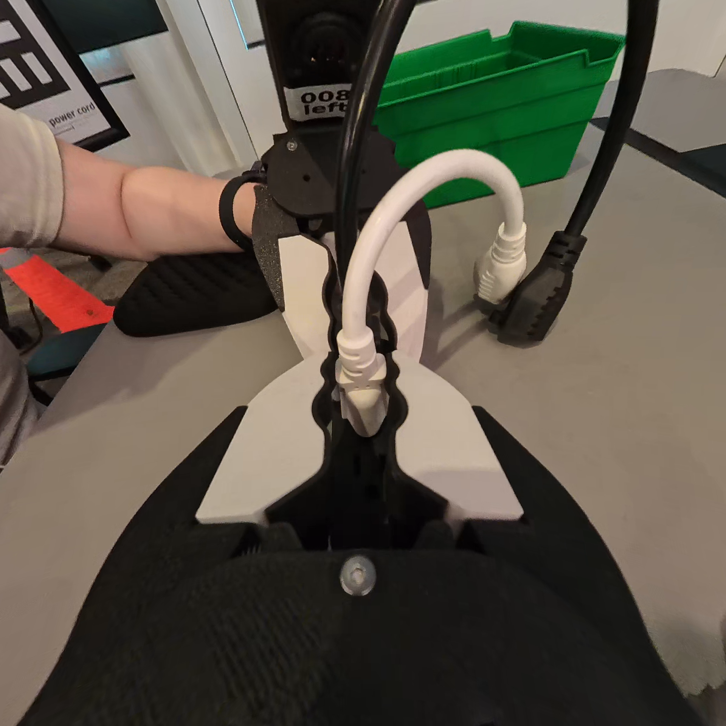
In this image, the depth of the spot at (673, 56) is roughly 206 cm.
A string stretched from the spot at (38, 205) to the spot at (345, 308) would measure 36 cm.
Measured from the camera, the closer of the spot at (656, 40) and the spot at (286, 33) is the spot at (286, 33).
The depth of the spot at (639, 486) is 14 cm.
